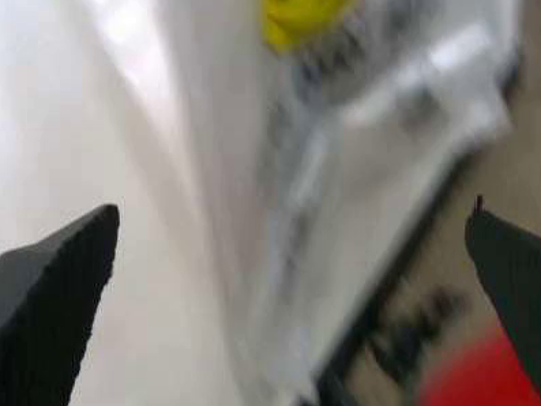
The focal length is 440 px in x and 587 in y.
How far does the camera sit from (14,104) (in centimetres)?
20.1

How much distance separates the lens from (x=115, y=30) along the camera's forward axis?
231 millimetres

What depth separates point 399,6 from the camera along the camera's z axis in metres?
0.33

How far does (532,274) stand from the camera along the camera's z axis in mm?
102

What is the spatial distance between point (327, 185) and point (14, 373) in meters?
0.27

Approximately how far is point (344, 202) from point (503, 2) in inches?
6.91

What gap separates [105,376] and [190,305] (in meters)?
0.07

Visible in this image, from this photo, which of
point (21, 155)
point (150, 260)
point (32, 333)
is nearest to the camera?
point (32, 333)

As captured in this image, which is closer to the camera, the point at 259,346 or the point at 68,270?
the point at 68,270

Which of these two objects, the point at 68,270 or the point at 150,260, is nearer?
the point at 68,270

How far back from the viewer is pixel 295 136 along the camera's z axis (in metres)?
0.30

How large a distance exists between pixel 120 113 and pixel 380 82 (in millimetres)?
199

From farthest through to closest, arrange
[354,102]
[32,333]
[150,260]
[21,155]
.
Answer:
[354,102] → [150,260] → [21,155] → [32,333]

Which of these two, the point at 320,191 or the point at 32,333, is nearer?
the point at 32,333

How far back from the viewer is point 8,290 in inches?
3.18

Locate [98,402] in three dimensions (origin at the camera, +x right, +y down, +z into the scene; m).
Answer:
(-0.106, 0.093, 0.266)

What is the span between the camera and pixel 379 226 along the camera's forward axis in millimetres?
398

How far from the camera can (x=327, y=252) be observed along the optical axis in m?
0.33

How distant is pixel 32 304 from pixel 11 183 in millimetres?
150

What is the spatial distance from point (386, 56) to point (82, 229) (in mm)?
282

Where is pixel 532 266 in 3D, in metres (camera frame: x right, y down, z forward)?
(0.060, 0.011, 0.102)

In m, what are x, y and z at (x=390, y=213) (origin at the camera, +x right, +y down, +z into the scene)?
(0.107, 0.007, 0.397)

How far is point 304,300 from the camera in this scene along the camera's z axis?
297mm
